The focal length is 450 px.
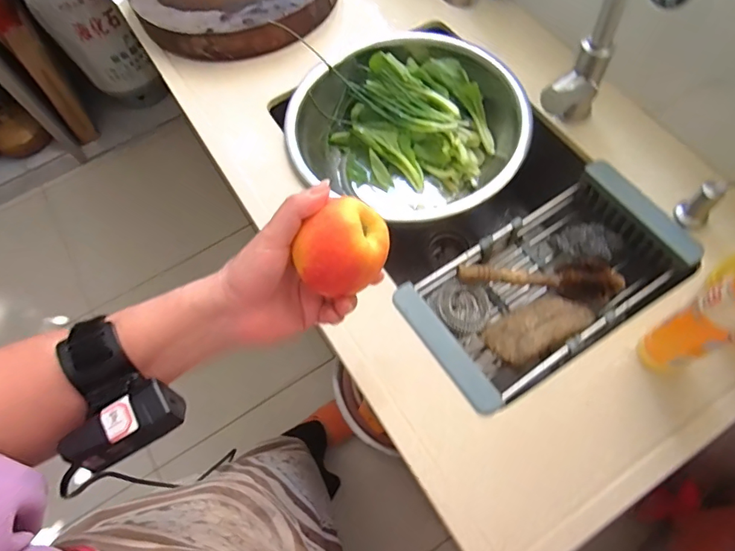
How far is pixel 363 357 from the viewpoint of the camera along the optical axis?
21.69 inches

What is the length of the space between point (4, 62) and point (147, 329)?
5.701ft

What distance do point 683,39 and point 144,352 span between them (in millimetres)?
774

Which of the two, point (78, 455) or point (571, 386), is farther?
point (571, 386)

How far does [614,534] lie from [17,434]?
4.439ft

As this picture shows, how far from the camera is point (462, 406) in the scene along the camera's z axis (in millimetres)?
513

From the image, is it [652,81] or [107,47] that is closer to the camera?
[652,81]

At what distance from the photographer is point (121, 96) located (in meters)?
1.844

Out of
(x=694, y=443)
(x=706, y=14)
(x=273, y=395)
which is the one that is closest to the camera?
(x=694, y=443)

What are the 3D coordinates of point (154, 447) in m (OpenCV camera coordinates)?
(-0.591, 0.483, 1.256)

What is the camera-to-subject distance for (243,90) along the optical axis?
0.869m

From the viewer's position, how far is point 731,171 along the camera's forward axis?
60.0cm

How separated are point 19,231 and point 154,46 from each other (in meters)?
1.356

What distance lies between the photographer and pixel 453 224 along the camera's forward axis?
89.3 cm

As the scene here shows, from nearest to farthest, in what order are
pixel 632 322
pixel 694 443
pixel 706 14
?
1. pixel 694 443
2. pixel 632 322
3. pixel 706 14

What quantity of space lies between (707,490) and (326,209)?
1.018 metres

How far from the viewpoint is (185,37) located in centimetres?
79.8

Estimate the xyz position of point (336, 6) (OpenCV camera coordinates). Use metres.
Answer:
(-0.055, -0.500, 0.888)

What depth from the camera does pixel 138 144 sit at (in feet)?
6.129

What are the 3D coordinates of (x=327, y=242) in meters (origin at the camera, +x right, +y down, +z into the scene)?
(-0.027, -0.022, 0.319)

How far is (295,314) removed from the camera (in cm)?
36.8

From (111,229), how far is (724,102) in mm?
2020

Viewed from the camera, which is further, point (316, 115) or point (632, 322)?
point (316, 115)
